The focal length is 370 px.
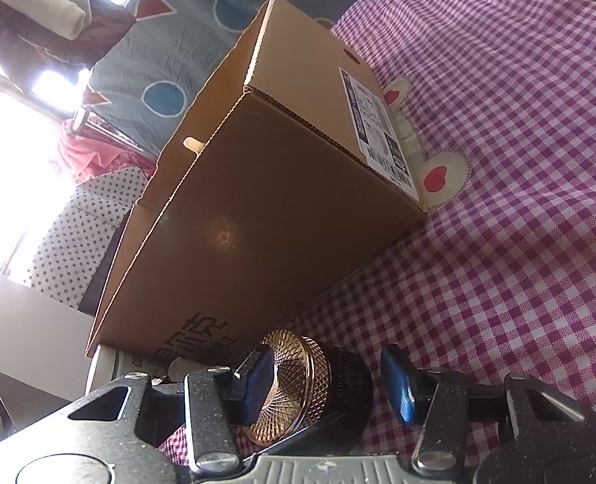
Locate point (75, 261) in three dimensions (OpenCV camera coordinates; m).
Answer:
(-0.737, 0.055, 1.091)

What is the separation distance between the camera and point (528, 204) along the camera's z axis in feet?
0.422

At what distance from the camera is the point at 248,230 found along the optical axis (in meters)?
0.181

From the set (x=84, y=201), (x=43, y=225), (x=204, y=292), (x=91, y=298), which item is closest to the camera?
(x=204, y=292)

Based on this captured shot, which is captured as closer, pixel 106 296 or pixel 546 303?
pixel 546 303

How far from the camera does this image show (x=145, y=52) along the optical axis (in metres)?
1.391

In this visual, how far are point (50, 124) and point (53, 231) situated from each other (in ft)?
3.787

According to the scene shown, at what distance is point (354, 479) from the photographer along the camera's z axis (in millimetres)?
51

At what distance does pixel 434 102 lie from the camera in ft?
0.705

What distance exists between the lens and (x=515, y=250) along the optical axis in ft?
0.420

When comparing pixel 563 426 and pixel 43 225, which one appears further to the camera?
pixel 43 225

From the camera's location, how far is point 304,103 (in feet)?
0.495

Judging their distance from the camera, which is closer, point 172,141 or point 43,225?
point 172,141

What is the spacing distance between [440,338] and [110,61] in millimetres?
1772

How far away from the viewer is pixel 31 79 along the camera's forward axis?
2.817 ft

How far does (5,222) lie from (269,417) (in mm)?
2078

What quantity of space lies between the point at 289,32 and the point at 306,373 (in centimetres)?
19.4

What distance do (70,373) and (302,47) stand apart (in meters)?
1.029

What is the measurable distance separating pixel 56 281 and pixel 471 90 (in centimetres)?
122.1

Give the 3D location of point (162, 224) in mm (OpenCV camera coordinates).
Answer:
(-65, -9, 175)

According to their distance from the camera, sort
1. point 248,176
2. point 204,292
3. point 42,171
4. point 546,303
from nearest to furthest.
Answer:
1. point 546,303
2. point 248,176
3. point 204,292
4. point 42,171

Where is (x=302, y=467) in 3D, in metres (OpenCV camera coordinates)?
(0.000, 0.037, 0.055)

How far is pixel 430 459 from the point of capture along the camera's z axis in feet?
0.183
